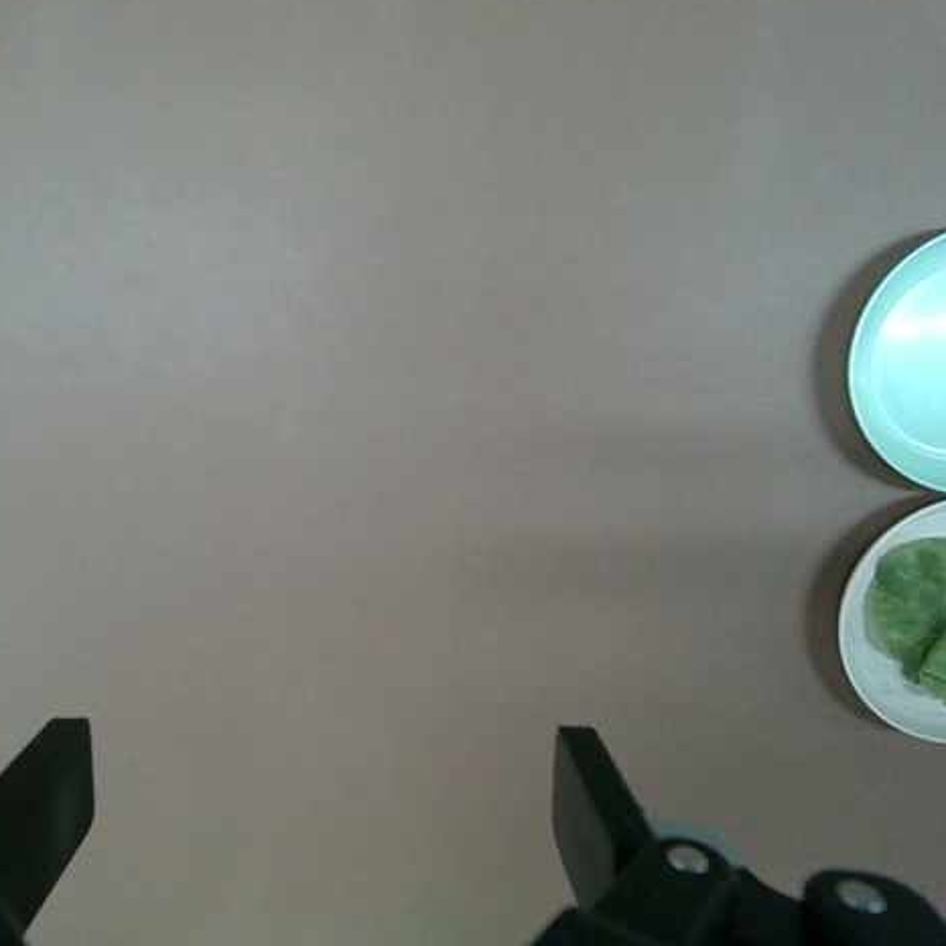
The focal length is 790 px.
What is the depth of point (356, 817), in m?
0.668
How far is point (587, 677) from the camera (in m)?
0.641
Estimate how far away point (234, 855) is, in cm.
67.9
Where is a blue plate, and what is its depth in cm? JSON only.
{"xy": [932, 348], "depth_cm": 57.9}
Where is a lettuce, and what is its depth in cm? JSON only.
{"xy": [938, 605], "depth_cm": 60.2}
